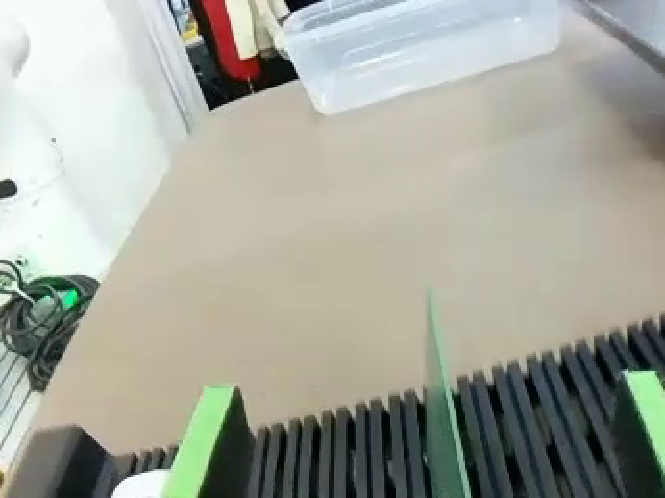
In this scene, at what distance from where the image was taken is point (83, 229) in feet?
3.062

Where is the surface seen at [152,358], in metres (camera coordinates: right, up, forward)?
(-0.116, -0.071, 0.432)

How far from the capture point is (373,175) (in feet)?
1.875

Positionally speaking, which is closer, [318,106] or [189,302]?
[189,302]

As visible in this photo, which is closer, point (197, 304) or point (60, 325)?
point (197, 304)

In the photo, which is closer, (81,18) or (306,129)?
(306,129)

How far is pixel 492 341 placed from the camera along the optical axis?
331mm

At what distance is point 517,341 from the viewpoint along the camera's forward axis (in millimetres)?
325

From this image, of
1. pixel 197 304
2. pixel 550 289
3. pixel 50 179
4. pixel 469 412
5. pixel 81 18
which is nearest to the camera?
pixel 469 412

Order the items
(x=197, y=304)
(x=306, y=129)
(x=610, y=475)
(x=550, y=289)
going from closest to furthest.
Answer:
(x=610, y=475) < (x=550, y=289) < (x=197, y=304) < (x=306, y=129)

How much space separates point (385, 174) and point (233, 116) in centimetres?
41.1

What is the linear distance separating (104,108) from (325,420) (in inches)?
71.05

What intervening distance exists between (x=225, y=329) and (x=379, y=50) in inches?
15.68

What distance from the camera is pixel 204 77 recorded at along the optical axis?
8.274 feet

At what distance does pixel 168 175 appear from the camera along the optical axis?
782mm

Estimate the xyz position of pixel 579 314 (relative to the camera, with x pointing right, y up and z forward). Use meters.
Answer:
(0.120, -0.033, 0.324)

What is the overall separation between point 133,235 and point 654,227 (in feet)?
1.535

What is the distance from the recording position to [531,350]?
1.035 ft

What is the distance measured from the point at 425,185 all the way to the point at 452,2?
25.6cm

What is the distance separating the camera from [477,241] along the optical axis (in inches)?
16.64

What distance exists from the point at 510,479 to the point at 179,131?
198.5cm

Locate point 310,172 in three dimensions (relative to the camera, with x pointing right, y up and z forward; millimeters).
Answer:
(-21, 70, 634)

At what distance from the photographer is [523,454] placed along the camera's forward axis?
0.247 meters
